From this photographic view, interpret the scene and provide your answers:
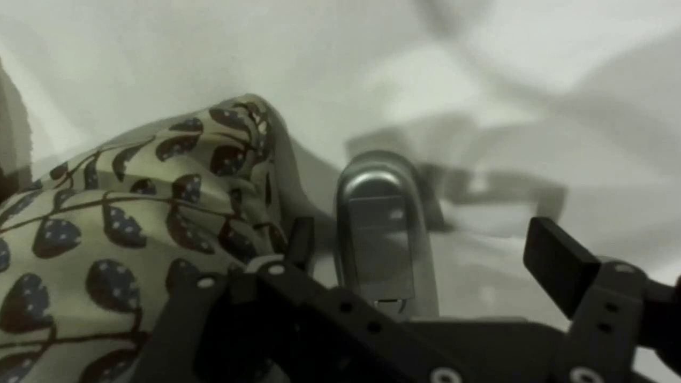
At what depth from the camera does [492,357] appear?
0.278 ft

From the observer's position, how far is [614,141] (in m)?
0.159

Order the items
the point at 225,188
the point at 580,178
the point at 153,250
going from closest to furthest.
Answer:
the point at 153,250, the point at 225,188, the point at 580,178

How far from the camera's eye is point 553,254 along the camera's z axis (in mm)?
138

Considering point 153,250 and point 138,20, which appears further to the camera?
point 138,20

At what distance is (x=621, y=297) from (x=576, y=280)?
0.031 meters

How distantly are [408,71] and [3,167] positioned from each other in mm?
197

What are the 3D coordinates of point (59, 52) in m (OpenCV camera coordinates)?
(-0.119, -0.059, 0.168)

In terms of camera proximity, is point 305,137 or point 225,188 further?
point 305,137

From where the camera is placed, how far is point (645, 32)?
13.9 centimetres

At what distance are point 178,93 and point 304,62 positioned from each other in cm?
5.8

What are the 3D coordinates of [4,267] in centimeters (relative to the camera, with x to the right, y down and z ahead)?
(-10.4, 2.4, 12.2)

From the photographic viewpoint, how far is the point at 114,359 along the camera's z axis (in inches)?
4.07

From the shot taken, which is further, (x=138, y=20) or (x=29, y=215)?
(x=138, y=20)

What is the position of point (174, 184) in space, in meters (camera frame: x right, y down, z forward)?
(-0.059, -0.003, 0.141)

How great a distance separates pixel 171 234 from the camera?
0.129 m

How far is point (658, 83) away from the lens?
147mm

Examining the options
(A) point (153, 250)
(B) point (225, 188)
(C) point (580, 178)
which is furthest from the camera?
(C) point (580, 178)

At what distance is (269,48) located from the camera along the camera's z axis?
0.512 ft

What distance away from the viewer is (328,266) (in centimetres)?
20.8

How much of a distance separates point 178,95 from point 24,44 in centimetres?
6.7

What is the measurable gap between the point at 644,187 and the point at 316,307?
6.25 inches

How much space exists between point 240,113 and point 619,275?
0.472 ft
